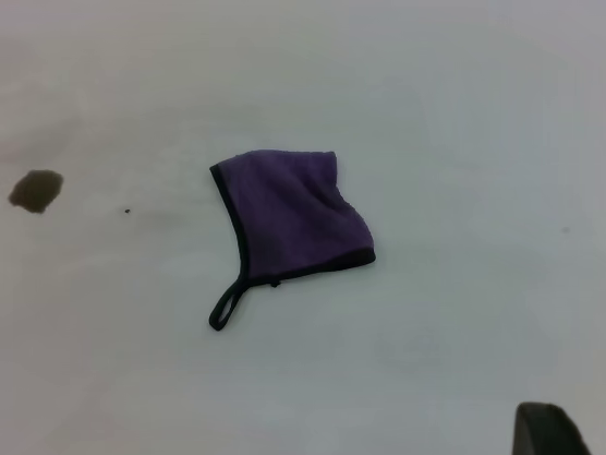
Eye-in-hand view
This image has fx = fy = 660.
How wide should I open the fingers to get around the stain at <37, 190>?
Just about 4.1 cm.

